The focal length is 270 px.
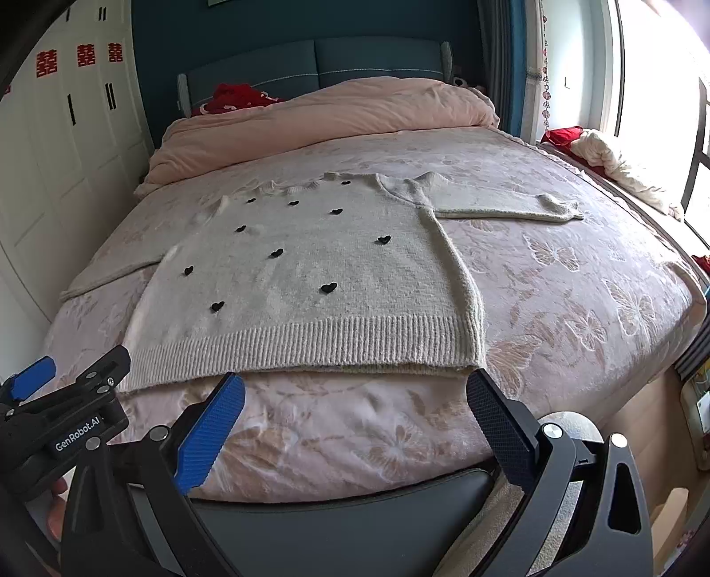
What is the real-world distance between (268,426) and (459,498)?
0.635 feet

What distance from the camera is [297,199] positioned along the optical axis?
569 millimetres

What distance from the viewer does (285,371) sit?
0.270m

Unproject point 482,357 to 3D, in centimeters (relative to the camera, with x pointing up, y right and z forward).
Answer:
(-5.8, 12.5, 24.9)

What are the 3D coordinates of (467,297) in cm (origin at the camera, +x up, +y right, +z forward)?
(0.1, 13.0, 30.4)

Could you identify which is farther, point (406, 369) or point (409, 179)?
point (409, 179)

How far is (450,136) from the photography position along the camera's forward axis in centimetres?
100.6

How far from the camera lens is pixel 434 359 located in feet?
0.852

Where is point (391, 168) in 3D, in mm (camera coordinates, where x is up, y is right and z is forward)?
(353, 95, 684)

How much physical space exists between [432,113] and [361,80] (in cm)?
47.3

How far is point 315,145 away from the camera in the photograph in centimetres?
95.2

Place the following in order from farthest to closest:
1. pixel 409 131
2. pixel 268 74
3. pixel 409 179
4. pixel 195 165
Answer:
pixel 268 74 → pixel 409 131 → pixel 195 165 → pixel 409 179

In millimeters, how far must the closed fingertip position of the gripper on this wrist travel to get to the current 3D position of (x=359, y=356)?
143

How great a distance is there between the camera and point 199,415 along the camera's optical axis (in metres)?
0.077

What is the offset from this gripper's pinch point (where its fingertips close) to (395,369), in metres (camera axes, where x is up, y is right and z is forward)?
(-0.034, 0.037, 0.136)

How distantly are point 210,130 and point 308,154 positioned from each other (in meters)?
0.475

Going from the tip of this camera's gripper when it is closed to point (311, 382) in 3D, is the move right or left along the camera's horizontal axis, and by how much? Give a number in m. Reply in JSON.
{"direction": "left", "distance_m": 0.046}

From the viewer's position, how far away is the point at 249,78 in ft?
4.160

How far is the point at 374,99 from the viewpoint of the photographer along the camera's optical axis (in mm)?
1041

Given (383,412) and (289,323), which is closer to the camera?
(383,412)

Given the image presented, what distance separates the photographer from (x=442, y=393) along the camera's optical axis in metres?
0.247

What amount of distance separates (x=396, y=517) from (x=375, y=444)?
0.251ft

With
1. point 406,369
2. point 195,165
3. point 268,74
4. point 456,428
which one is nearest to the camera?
point 456,428

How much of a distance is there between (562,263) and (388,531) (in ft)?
1.487

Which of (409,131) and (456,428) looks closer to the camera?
(456,428)

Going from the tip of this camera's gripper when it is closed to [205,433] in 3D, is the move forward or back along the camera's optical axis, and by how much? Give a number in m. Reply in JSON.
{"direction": "back", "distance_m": 0.054}

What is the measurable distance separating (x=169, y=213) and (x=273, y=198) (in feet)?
1.155
